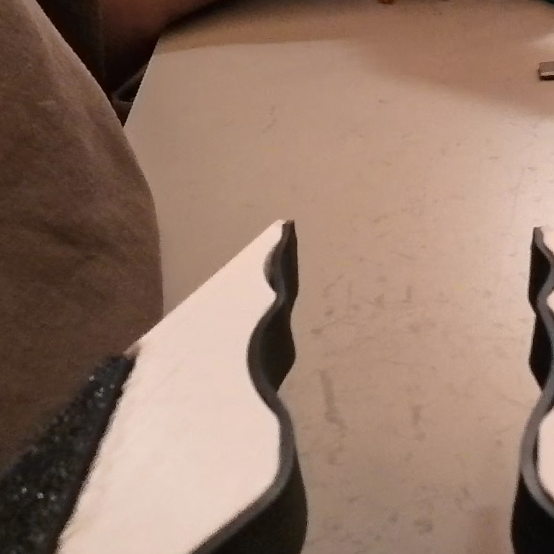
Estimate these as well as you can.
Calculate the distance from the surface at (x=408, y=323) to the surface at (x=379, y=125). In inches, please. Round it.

5 in.

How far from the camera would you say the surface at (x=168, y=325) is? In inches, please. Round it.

4 in.

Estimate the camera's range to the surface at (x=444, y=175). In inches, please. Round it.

10 in.

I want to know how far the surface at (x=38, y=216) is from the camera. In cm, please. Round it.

22 cm.

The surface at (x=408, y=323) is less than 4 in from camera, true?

No.

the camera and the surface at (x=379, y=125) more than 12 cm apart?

Yes.

